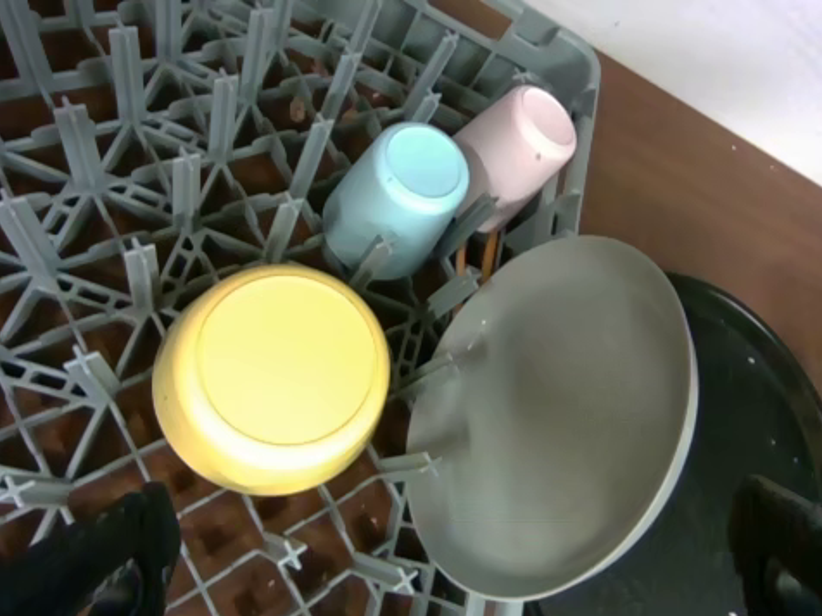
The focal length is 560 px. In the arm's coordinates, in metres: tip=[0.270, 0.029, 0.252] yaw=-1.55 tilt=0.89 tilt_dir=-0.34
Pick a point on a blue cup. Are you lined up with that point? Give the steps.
Blue cup: pixel (401, 195)
Spot straight below the gripper: (268, 513)
Error right in the picture ≈ 0.036 m
Error up in the picture ≈ 0.158 m
Picture right, in the arm's axes = (cos(yaw), sin(yaw)) = (cos(-1.55), sin(-1.55)) = (0.021, -1.000)
Picture up, in the arm's axes = (-sin(yaw), cos(yaw)) = (1.000, 0.021)
Move = error right * picture right + error up * picture up = 0.036 * (0.021, -1.000) + 0.158 * (1.000, 0.021) = (0.159, -0.033) m
Goal = tip + move = (0.270, 0.029) + (0.159, -0.033) = (0.429, -0.004) m
Distance to move = sqrt(0.159^2 + (-0.033)^2) = 0.162 m
Lined up (within 0.02 m)? 0.162 >= 0.02, so no
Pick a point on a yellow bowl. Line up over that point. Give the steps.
Yellow bowl: pixel (271, 375)
Spot straight below the gripper: (268, 513)
Error right in the picture ≈ -0.016 m
Error up in the picture ≈ 0.058 m
Picture right, in the arm's axes = (cos(yaw), sin(yaw)) = (cos(-1.55), sin(-1.55)) = (0.021, -1.000)
Picture up, in the arm's axes = (-sin(yaw), cos(yaw)) = (1.000, 0.021)
Move = error right * picture right + error up * picture up = -0.016 * (0.021, -1.000) + 0.058 * (1.000, 0.021) = (0.058, 0.017) m
Goal = tip + move = (0.270, 0.029) + (0.058, 0.017) = (0.328, 0.046) m
Distance to move = sqrt(0.058^2 + 0.017^2) = 0.060 m
Already lined up (within 0.02 m)? 0.060 >= 0.02, so no
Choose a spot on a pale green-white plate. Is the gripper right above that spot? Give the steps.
Pale green-white plate: pixel (551, 414)
Spot straight below the gripper: (268, 513)
Error right in the picture ≈ 0.123 m
Error up in the picture ≈ 0.049 m
Picture right, in the arm's axes = (cos(yaw), sin(yaw)) = (cos(-1.55), sin(-1.55)) = (0.021, -1.000)
Picture up, in the arm's axes = (-sin(yaw), cos(yaw)) = (1.000, 0.021)
Move = error right * picture right + error up * picture up = 0.123 * (0.021, -1.000) + 0.049 * (1.000, 0.021) = (0.052, -0.122) m
Goal = tip + move = (0.270, 0.029) + (0.052, -0.122) = (0.322, -0.093) m
Distance to move = sqrt(0.052^2 + (-0.122)^2) = 0.133 m
Lined up (within 0.02 m)? 0.133 >= 0.02, so no
